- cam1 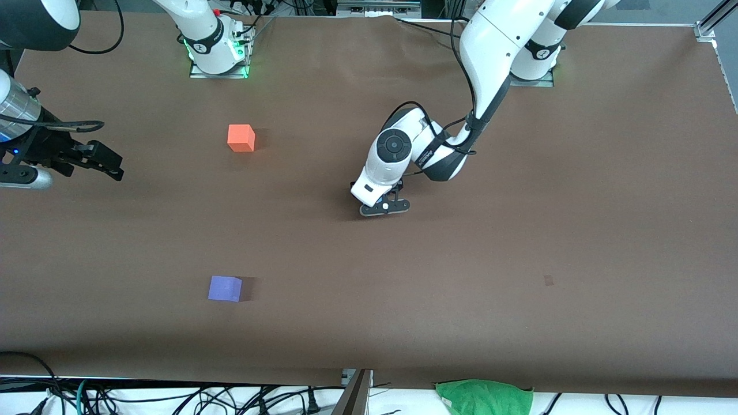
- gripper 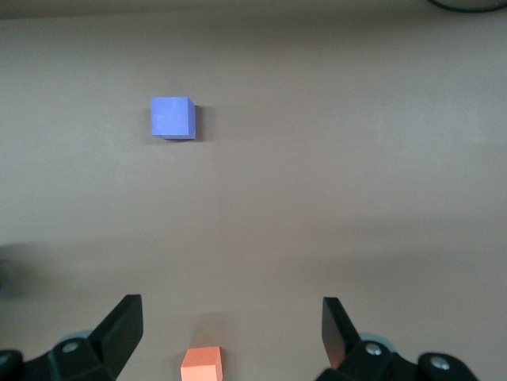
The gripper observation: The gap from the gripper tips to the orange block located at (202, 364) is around 0.44 metres.
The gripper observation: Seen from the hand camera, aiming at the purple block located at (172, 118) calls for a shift up.
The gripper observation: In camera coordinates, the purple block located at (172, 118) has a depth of 0.48 metres.
